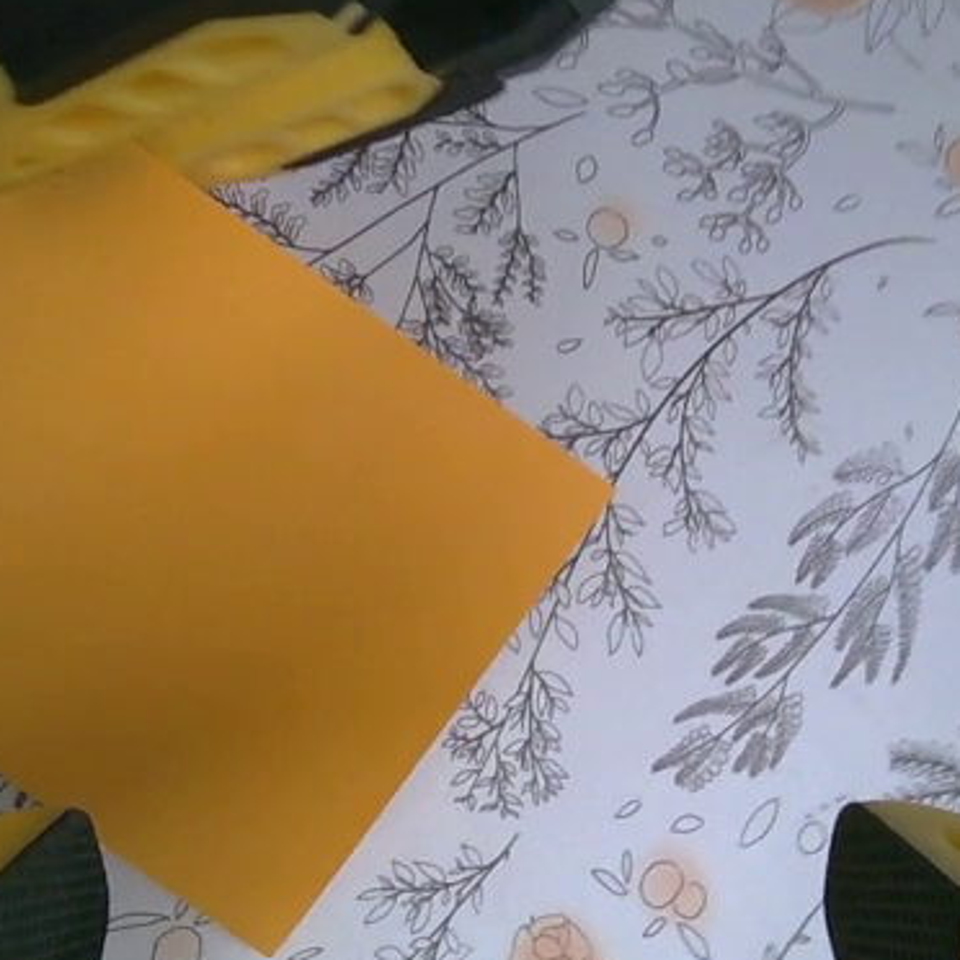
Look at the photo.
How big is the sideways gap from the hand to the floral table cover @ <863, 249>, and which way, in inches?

3.6 inches to the right

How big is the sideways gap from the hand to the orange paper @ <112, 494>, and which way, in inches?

2.2 inches to the left

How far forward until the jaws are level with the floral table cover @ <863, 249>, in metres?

0.155 metres

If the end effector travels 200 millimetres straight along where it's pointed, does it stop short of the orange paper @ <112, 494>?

no

